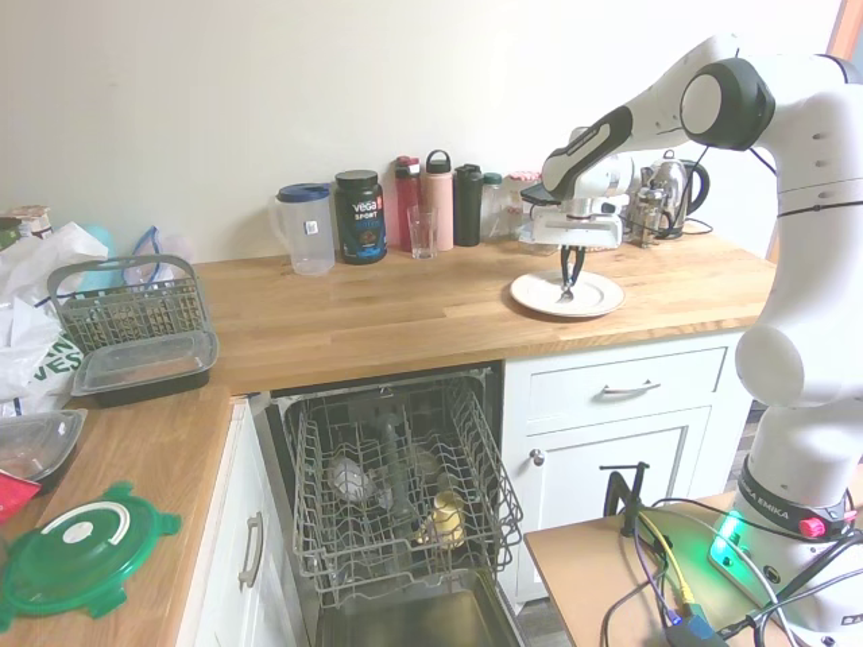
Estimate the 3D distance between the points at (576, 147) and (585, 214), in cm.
22.3
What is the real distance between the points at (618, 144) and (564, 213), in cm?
30.7
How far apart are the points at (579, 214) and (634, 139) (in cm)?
29.7
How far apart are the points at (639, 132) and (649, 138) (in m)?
0.017
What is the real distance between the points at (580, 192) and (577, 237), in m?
0.186
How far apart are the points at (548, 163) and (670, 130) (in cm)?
25.5
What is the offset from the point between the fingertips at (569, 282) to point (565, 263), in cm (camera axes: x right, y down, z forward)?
-1.7, -4.1, -3.0
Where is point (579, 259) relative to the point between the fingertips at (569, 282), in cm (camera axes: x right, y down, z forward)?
1.1, -4.9, -3.9
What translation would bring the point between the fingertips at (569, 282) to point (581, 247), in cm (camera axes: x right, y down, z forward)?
1.4, -7.5, -5.3
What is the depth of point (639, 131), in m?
0.845
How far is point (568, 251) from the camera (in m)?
1.220
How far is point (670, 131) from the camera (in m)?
0.819
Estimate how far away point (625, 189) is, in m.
1.044
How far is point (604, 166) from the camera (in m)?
1.013
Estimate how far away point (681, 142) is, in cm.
84.5
